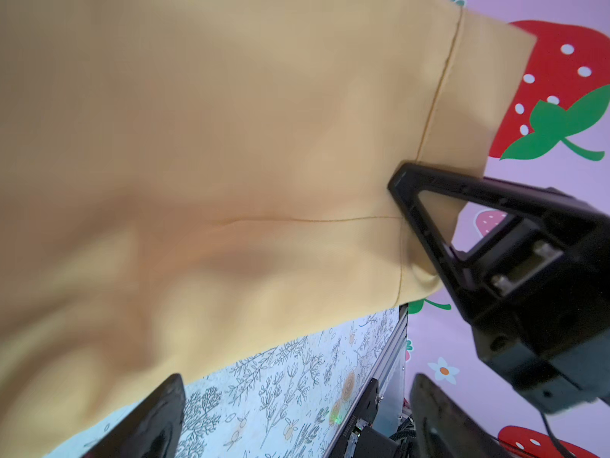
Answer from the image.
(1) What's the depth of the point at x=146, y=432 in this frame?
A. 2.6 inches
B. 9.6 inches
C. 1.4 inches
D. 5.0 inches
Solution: A
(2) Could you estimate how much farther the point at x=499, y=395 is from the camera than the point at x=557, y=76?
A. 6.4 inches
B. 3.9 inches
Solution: A
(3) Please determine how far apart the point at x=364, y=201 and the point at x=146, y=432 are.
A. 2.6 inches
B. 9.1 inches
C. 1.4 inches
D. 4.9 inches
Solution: D
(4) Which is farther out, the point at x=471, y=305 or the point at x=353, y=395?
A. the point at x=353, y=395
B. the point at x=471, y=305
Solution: A
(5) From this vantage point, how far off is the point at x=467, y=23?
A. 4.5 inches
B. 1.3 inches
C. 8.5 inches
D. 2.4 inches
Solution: A
